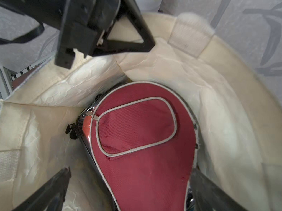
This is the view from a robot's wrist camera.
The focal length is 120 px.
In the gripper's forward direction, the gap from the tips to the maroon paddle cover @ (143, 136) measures 11 cm.
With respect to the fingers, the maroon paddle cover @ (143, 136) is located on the right.
